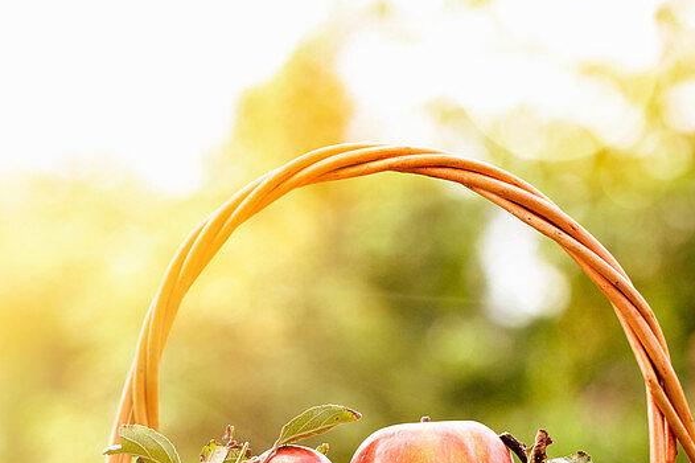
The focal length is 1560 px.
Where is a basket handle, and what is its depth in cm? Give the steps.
Location: (505, 197)
Endpoints: (160, 285), (683, 394)
Span in pixels = sqrt((683 - 160)^2 + (394 - 285)^2) = 534 px
Physical span: about 25.9 cm
Depth = focal length * physical span / span in pixels = 1560 * 25.9 / 534 = 75.7 cm
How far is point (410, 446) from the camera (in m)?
0.78
